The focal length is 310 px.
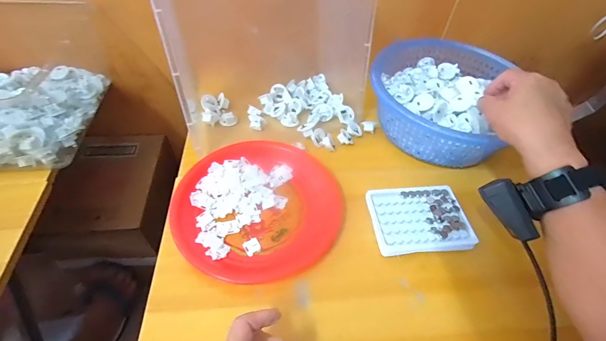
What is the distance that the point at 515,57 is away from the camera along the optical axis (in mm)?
750

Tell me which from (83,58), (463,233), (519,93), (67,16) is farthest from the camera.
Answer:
(83,58)

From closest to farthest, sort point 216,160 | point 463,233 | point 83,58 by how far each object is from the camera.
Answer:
point 463,233, point 216,160, point 83,58

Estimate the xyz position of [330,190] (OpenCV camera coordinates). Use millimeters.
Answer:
(41, 29, 465)

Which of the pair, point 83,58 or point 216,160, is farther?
point 83,58

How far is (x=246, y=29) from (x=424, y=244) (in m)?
0.500

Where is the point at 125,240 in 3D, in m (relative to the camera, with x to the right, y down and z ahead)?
(-0.459, 0.182, 0.800)

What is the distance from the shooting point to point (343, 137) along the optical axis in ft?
1.757

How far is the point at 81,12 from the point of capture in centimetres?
58.1

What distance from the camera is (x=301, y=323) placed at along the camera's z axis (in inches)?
14.21

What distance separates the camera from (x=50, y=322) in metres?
0.718

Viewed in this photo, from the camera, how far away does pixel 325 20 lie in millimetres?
582

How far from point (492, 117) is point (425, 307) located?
24.2 cm

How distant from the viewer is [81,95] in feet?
1.850

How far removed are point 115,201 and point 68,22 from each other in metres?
0.369

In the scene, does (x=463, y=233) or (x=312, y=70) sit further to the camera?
(x=312, y=70)

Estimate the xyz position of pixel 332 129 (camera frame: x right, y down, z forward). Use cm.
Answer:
(5.4, -7.6, 57.0)

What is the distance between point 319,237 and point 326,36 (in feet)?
1.281

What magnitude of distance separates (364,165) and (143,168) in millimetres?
541

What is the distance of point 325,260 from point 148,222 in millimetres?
424

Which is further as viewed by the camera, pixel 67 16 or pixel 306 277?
pixel 67 16

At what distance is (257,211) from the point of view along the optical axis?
447mm

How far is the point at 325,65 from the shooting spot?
621 mm
